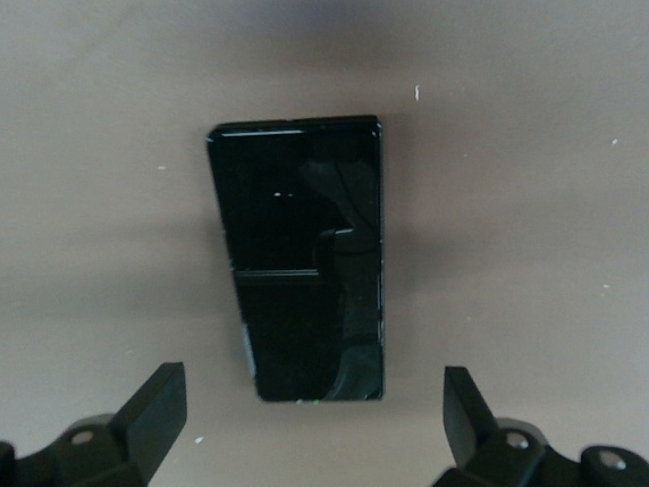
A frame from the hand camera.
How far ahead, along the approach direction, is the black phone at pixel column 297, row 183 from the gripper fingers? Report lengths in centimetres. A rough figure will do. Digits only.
3
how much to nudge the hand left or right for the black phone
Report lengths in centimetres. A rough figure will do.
left: 1
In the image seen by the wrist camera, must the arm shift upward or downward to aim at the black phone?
up
